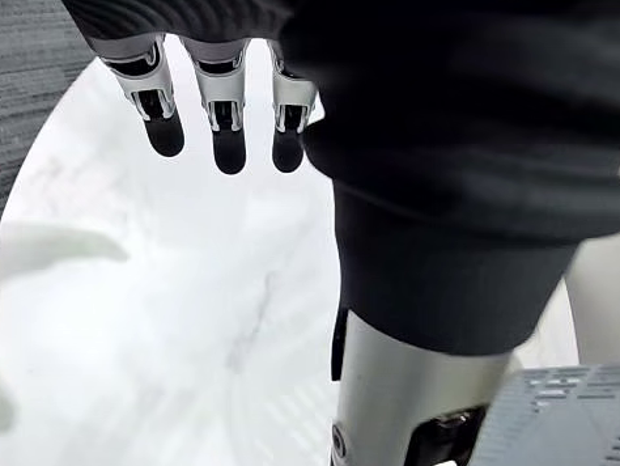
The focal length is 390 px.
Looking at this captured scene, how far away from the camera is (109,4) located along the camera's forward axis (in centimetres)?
8.4

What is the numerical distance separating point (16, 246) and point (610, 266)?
0.831 metres

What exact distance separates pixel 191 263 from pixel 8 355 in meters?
0.124

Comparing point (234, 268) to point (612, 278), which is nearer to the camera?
point (234, 268)

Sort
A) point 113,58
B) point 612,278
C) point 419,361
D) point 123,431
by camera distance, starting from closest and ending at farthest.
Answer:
point 419,361 < point 113,58 < point 123,431 < point 612,278

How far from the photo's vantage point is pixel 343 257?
69 mm

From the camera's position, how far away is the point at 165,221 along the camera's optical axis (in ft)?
0.996

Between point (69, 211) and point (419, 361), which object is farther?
point (69, 211)

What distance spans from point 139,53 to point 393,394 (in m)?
0.116

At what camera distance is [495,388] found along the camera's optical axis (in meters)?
0.070

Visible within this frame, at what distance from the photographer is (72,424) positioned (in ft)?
0.811

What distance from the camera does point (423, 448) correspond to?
0.240ft

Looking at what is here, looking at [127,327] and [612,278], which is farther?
[612,278]

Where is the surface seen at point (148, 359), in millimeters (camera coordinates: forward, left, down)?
(281, 115, 89)

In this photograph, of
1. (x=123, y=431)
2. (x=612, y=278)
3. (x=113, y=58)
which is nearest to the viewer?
(x=113, y=58)

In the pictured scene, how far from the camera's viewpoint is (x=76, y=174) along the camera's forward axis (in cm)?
27.1

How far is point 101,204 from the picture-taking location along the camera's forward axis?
27.7cm

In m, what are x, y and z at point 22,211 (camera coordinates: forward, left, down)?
(0.249, 0.183, -0.014)

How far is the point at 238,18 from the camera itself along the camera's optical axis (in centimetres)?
8.4

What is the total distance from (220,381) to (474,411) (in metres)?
0.273

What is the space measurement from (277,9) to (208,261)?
0.909 ft

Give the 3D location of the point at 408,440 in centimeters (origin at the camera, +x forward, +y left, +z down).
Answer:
(7.2, -1.8, 3.7)
